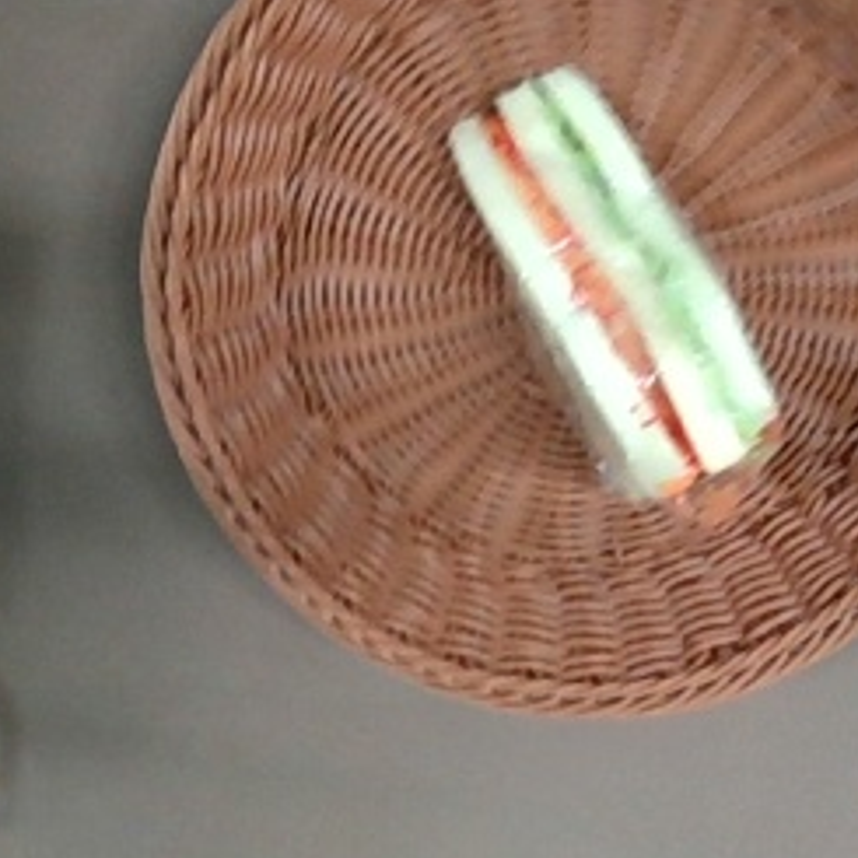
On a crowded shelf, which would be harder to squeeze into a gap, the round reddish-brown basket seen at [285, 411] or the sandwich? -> the round reddish-brown basket
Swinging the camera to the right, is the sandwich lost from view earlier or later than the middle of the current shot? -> later
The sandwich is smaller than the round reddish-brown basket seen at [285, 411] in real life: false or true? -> true
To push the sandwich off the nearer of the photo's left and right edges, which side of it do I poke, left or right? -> left
